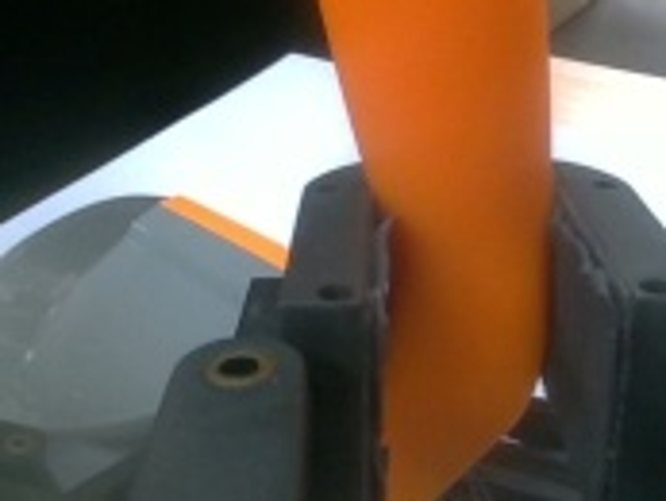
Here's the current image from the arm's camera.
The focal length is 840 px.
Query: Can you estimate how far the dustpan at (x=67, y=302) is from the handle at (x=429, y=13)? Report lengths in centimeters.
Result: Just about 36.3 centimeters.
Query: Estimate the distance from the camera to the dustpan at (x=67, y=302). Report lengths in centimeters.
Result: Maybe 41.4 centimeters.
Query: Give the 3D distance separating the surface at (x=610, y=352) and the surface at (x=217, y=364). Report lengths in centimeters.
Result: 3.5 centimeters or so.
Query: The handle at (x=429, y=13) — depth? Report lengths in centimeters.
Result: I'd say 8.2 centimeters.
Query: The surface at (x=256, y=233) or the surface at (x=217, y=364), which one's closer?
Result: The closer one is the surface at (x=217, y=364).
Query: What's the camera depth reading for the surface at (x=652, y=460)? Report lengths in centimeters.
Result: Roughly 7.8 centimeters.
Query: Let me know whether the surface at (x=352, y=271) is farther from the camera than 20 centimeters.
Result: nope
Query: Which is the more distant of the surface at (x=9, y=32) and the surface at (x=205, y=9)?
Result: The surface at (x=205, y=9) is more distant.
